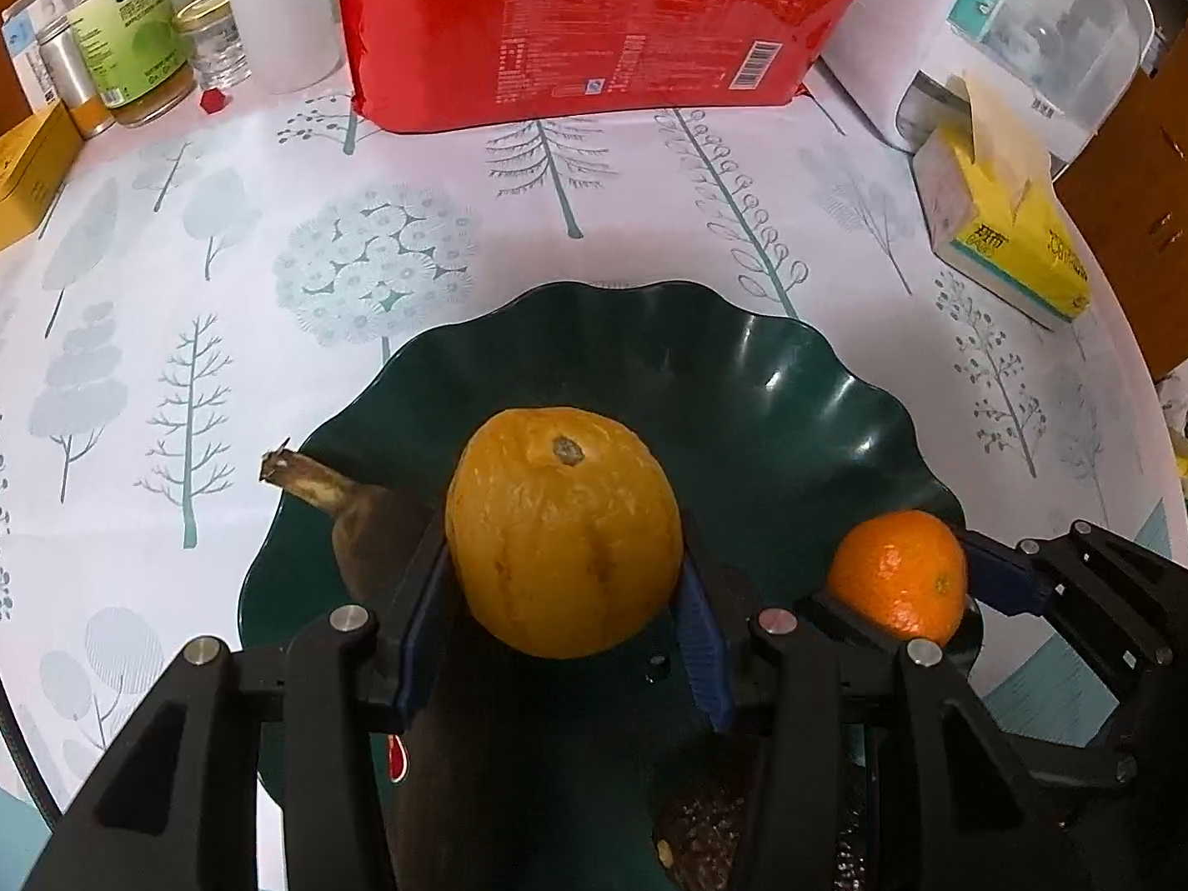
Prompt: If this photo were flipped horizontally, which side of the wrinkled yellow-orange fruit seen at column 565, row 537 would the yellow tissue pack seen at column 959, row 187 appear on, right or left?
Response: left

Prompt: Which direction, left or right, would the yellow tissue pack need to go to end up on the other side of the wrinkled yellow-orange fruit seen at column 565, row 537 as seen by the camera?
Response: left

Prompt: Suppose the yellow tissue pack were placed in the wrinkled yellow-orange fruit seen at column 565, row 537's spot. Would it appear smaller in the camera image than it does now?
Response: no

